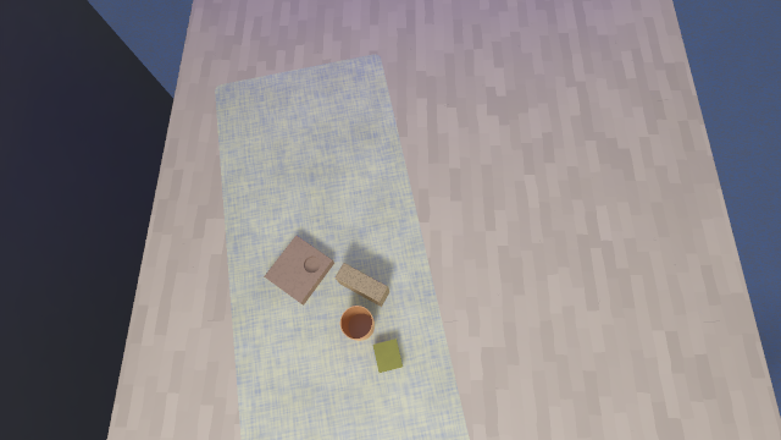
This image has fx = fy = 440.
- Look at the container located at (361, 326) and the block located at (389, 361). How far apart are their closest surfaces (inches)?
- About 0.4 inches
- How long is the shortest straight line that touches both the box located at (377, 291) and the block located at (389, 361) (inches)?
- About 2.0 inches
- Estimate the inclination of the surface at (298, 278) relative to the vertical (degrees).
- About 90°
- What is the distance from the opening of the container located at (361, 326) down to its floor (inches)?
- About 2.1 inches
